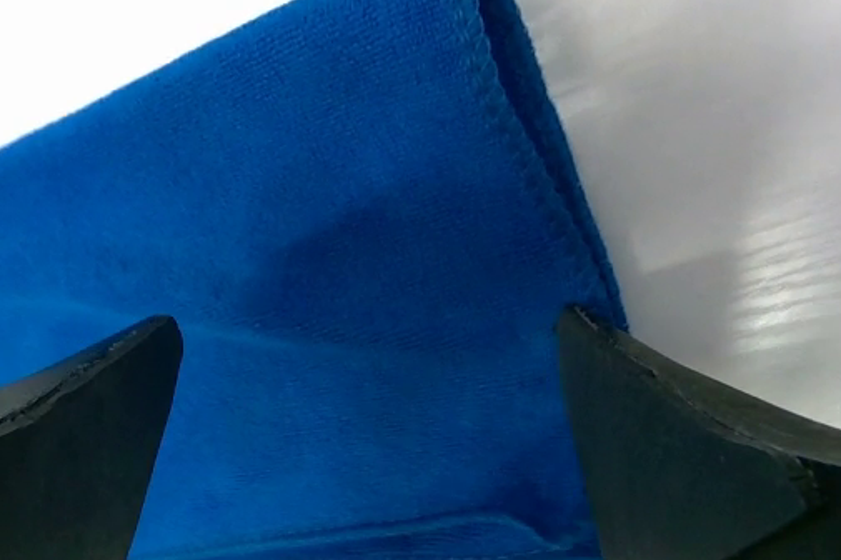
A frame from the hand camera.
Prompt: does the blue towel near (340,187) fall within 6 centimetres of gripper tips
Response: yep

